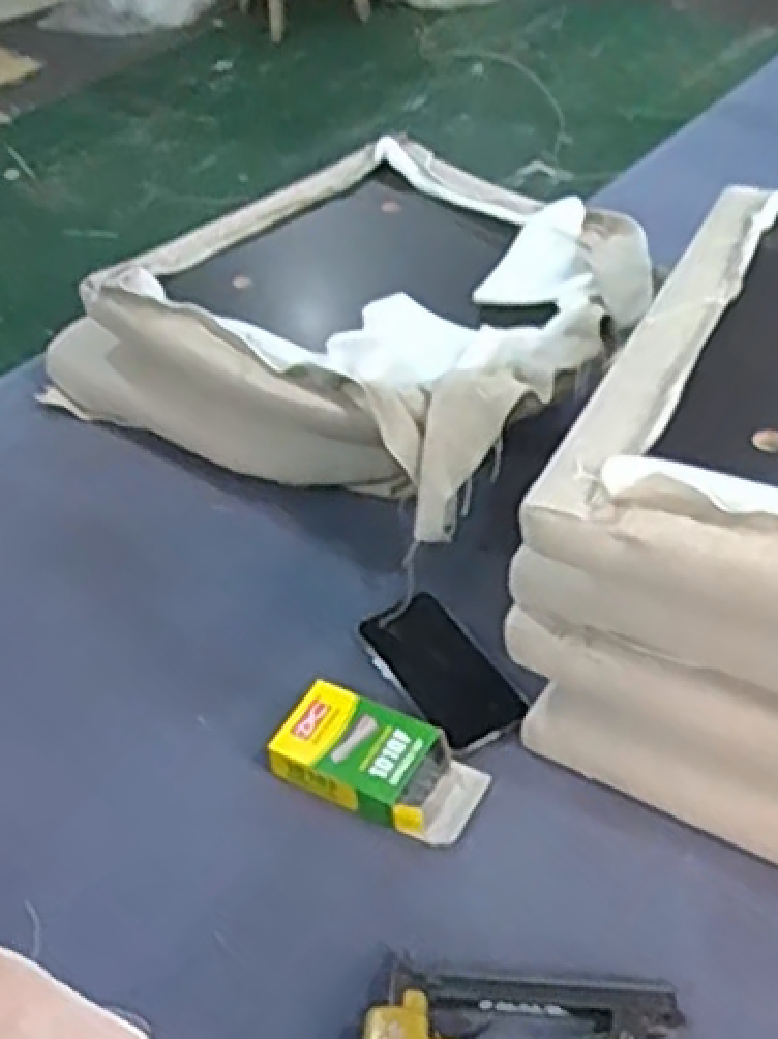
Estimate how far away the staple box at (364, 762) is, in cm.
88.2
